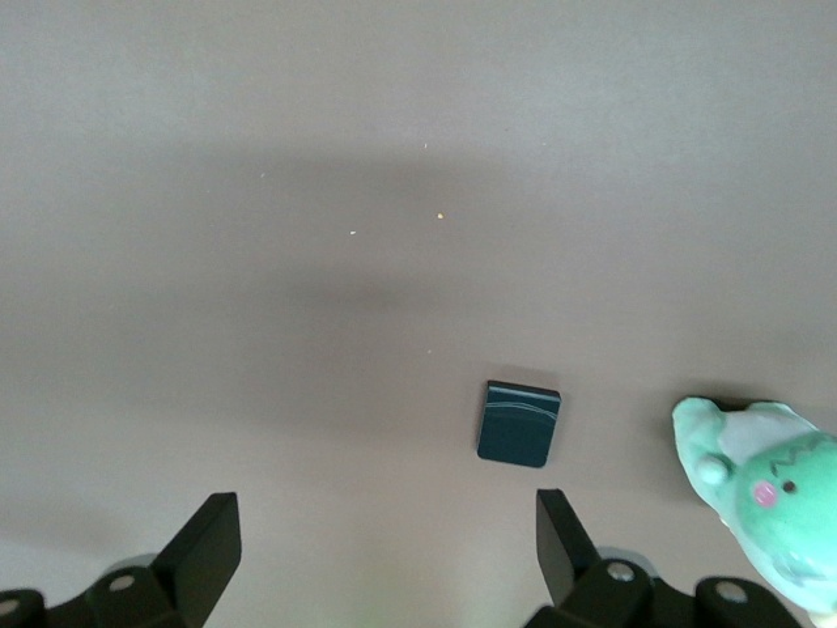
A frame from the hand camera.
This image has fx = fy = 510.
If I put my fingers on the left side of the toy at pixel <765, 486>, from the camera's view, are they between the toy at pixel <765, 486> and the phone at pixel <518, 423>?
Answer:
yes
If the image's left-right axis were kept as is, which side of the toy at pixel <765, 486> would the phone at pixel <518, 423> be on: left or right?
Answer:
left
